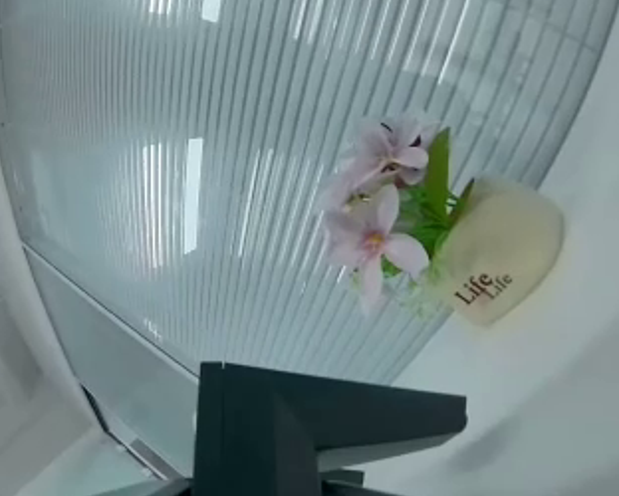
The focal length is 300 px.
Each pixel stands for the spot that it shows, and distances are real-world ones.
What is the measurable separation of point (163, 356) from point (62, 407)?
9.060 feet

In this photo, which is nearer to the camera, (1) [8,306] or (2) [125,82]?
(2) [125,82]

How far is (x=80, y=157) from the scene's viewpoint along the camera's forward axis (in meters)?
0.676

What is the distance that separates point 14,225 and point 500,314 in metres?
1.624

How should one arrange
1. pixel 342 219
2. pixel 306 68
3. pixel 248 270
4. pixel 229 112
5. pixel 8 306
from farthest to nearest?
pixel 8 306, pixel 248 270, pixel 229 112, pixel 306 68, pixel 342 219

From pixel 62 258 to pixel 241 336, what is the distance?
32.24 inches

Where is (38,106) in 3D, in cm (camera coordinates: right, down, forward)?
(-75.9, -49.2, 68.5)

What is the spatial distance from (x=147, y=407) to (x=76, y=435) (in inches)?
83.37

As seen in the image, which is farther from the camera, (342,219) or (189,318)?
(189,318)

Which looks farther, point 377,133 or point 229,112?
point 229,112

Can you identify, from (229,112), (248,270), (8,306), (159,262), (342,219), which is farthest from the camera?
(8,306)

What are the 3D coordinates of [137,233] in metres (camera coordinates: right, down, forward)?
(-0.414, -0.055, 0.675)

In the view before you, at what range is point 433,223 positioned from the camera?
233 mm

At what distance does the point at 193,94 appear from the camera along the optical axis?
494 millimetres

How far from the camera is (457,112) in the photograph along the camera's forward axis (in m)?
0.361

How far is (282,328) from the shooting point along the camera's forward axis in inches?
22.87

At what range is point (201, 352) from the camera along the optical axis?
72.3cm

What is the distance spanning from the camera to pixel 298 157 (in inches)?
18.28

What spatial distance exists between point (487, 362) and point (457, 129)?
268mm

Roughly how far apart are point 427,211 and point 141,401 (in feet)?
4.294

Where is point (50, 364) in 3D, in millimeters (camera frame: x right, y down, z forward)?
(-2115, 834, 1753)

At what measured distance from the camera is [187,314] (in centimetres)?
69.3

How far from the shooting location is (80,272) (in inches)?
34.20
